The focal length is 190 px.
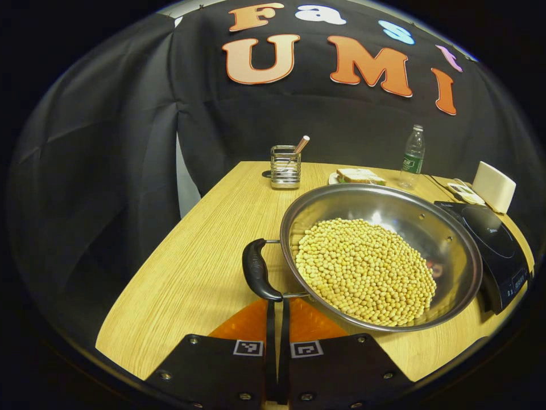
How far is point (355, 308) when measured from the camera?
0.487 ft

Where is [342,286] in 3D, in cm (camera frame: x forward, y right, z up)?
(17.8, 8.0, -10.5)

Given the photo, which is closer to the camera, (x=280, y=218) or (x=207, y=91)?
(x=280, y=218)

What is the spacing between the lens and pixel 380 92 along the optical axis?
0.463 m

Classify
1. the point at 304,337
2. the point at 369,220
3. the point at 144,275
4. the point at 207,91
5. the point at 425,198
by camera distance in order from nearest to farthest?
the point at 304,337 < the point at 144,275 < the point at 369,220 < the point at 425,198 < the point at 207,91

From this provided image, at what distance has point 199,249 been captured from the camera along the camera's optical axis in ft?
0.832

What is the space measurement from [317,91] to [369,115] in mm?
219

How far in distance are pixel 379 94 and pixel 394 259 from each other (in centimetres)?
65.7

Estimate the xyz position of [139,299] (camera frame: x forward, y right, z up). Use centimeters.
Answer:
(15.5, -17.4, -13.7)

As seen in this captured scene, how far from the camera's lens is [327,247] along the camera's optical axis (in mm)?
235

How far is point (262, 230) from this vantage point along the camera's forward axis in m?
0.300

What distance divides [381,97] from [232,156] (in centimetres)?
68.0

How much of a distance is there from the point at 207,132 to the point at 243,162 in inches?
9.49

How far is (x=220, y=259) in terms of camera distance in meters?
0.236

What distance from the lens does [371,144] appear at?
0.600 meters

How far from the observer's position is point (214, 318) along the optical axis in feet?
0.500

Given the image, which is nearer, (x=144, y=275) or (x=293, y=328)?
(x=293, y=328)

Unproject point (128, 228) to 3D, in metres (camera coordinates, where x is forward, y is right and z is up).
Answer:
(0.568, -0.593, -0.105)

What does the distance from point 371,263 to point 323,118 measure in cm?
58.3

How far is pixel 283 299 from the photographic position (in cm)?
12.9

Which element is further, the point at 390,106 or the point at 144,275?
the point at 390,106

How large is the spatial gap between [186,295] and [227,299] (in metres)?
0.052

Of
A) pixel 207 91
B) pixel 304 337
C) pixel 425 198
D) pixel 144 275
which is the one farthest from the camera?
pixel 207 91
